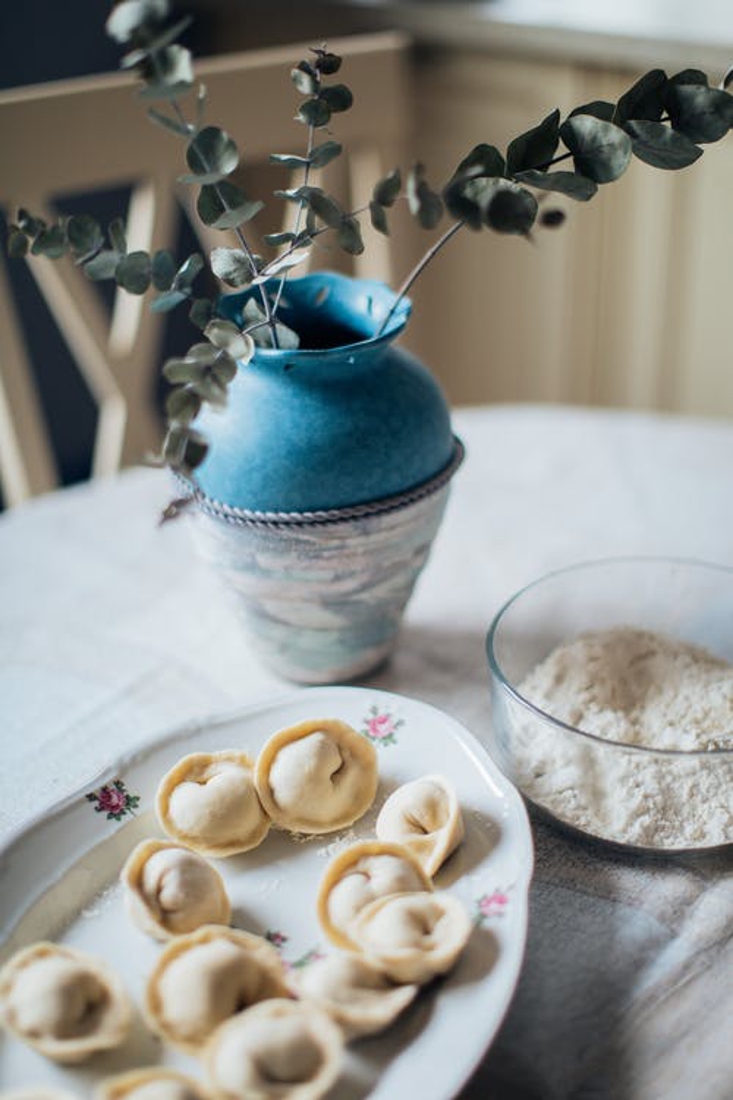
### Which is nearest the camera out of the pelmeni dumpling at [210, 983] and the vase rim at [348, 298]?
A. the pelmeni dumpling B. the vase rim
A

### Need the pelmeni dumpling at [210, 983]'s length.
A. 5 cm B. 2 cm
A

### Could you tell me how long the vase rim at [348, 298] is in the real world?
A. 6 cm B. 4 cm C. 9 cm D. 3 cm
C

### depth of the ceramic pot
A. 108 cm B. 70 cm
B

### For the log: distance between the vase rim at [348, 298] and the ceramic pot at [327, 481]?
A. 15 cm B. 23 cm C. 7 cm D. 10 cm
D

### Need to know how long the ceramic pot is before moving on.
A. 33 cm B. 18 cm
B

